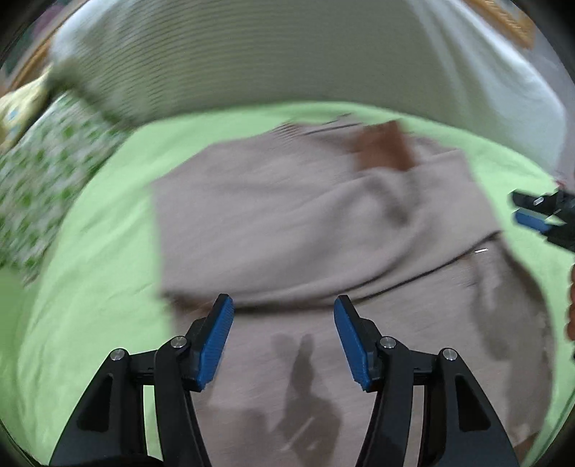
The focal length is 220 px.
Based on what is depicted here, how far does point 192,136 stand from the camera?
12.34 inches

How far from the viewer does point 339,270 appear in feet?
0.652

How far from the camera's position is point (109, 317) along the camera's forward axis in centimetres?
19.9

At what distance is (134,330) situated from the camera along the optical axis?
0.192 metres

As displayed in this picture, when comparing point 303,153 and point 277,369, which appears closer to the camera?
point 277,369

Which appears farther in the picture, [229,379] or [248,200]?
[248,200]

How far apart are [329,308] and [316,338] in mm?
29

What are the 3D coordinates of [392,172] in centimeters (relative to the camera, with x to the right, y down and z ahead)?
(13.6, -7.9, 25.9)

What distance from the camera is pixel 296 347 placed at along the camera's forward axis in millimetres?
176

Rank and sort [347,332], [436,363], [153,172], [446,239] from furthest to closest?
[153,172] > [446,239] > [347,332] > [436,363]

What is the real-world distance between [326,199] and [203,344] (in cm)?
19.3

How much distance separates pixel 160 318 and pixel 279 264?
144 mm

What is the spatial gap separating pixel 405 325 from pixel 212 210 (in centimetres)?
23.2

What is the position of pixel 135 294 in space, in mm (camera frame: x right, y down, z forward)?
(-182, 71, 215)

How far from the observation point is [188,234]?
21.6cm

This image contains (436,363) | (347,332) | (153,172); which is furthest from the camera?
(153,172)

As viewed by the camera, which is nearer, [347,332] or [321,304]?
[347,332]

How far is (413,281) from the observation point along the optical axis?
0.652 ft

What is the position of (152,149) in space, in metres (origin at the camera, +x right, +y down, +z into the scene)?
(-0.231, -0.146, 0.314)

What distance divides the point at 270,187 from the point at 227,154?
0.293ft

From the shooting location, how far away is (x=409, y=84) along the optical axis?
0.254 m

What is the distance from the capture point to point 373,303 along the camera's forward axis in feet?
0.628

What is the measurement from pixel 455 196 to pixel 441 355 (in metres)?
0.278
